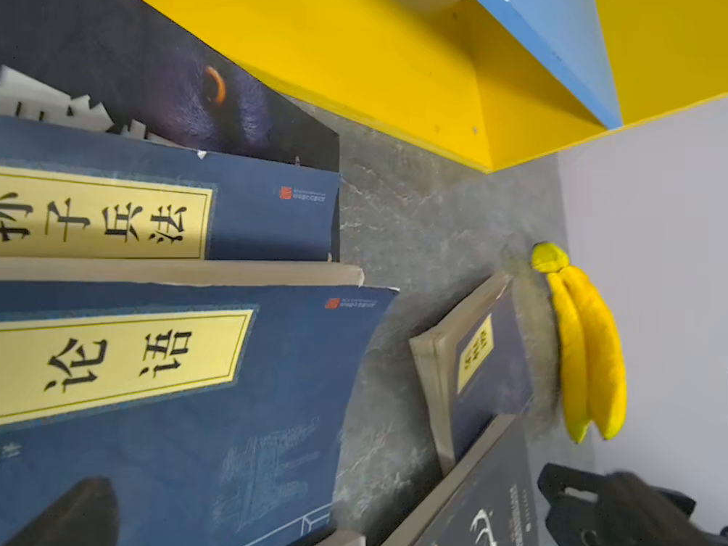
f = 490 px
Splitting the photo down the middle, which half would be safe to throw away if the yellow title label at (35, 368) is needed, left or right?
Answer: right
Suppose someone pokes the yellow title label at (35, 368) so it slides right in the picture; does it go away from the centre or toward the centre of the frame?
Answer: toward the centre
